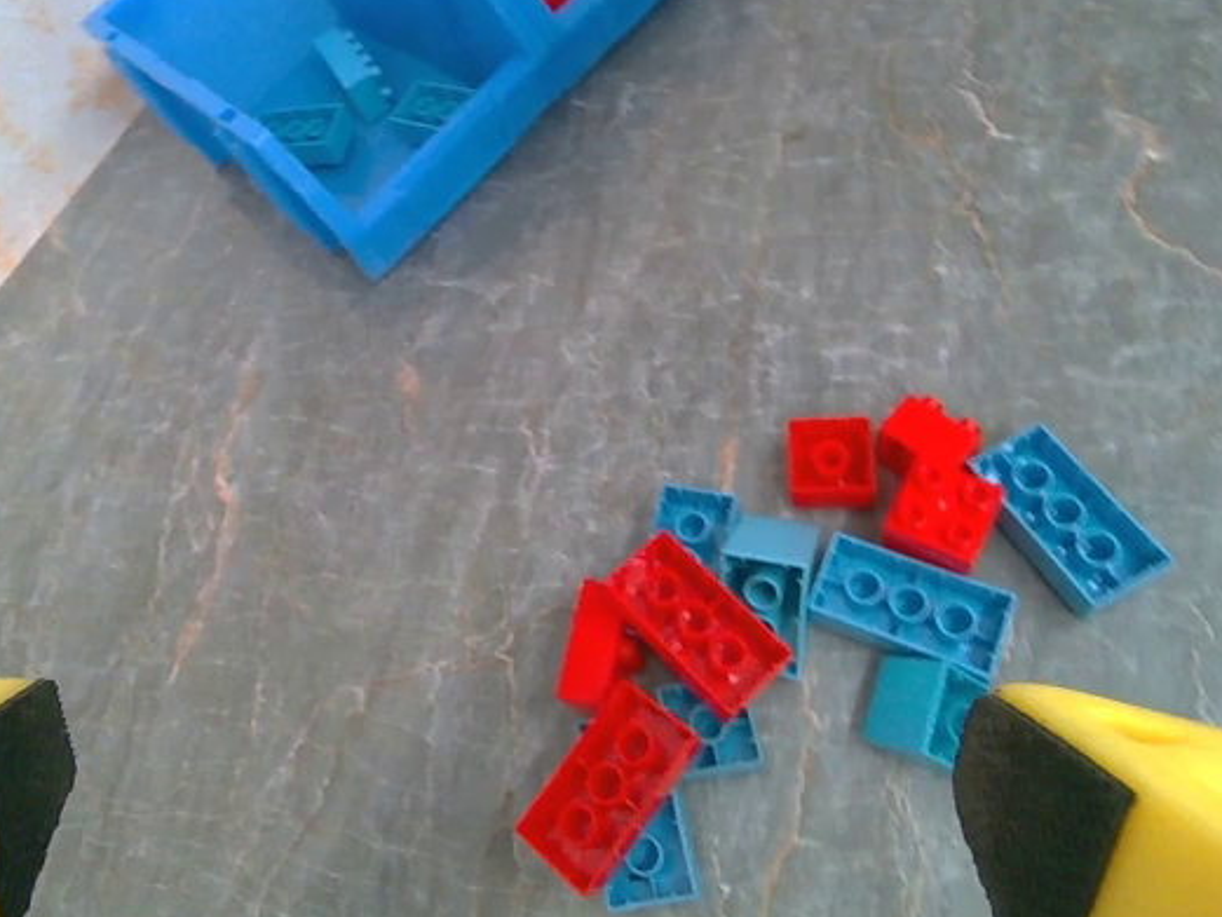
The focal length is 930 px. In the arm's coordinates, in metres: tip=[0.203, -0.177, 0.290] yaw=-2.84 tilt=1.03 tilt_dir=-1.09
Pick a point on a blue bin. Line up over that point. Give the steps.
Blue bin: pixel (360, 242)
Spot straight below the gripper: (752, 878)
Offset right in the image ≈ -0.150 m
Offset up in the image ≈ 0.285 m
Image right, in the arm's axes = (cos(yaw), sin(yaw)) = (cos(-2.84), sin(-2.84)) = (-0.955, -0.297)
Image up, in the arm's axes = (-sin(yaw), cos(yaw)) = (0.297, -0.955)
Move = offset right · image right + offset up · image up = -0.150 · (-0.955, -0.297) + 0.285 · (0.297, -0.955) = (0.228, -0.228) m
Goal = tip + move = (0.203, -0.177) + (0.228, -0.228) = (0.431, -0.405) m
Length of the move = √(0.228² + (-0.228)²) = 0.322 m
Lined up to begin with (within 0.02 m)? 0.322 ≥ 0.02, so no
